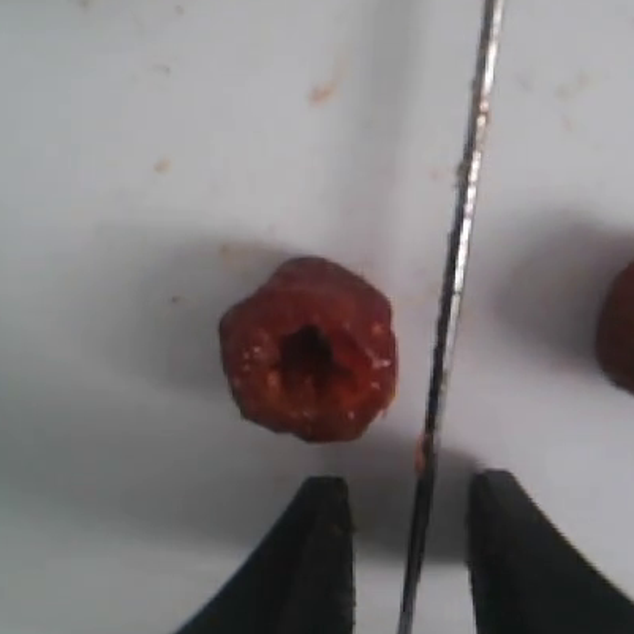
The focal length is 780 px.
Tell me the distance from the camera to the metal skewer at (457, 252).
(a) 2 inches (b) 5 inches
b
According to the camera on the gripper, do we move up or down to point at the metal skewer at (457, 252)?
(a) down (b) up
b
